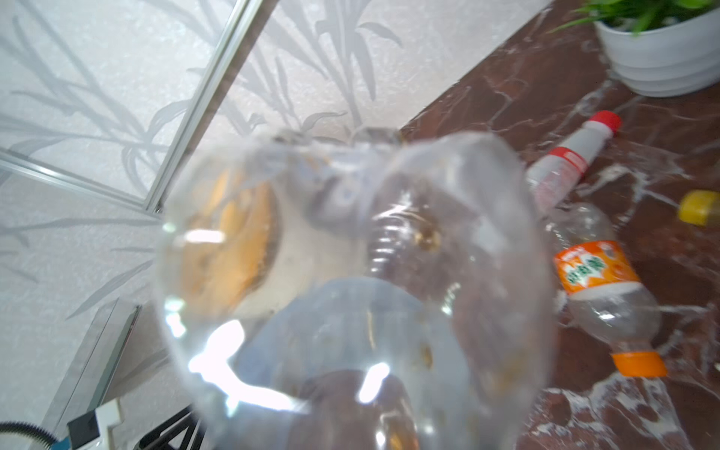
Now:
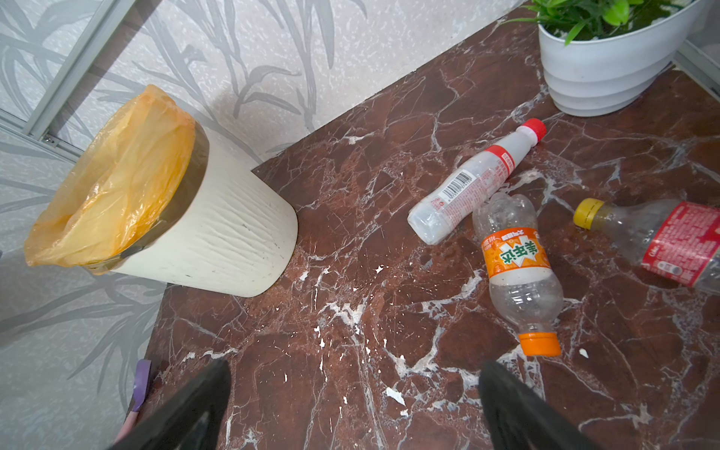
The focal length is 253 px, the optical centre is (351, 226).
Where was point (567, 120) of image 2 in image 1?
[648, 103]
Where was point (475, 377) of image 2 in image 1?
[583, 398]
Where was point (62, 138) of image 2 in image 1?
[167, 206]
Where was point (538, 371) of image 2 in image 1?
[664, 391]
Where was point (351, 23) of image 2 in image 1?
[389, 57]
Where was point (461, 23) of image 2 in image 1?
[500, 24]
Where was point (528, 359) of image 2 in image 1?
[647, 378]
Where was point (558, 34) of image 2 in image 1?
[622, 22]
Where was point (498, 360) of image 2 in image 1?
[609, 380]
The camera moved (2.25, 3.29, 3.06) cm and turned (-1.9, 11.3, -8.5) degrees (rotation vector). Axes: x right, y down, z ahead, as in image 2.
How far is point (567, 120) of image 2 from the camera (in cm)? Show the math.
Same point in image 1: (648, 103)
Lens distortion: small, but non-square pixels can throw off triangulation
Estimated depth ≈ 33.7 cm
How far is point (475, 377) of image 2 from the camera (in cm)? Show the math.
Same point in image 1: (583, 398)
Lens distortion: small, but non-square pixels can throw off triangulation
Estimated depth ≈ 28.2 cm
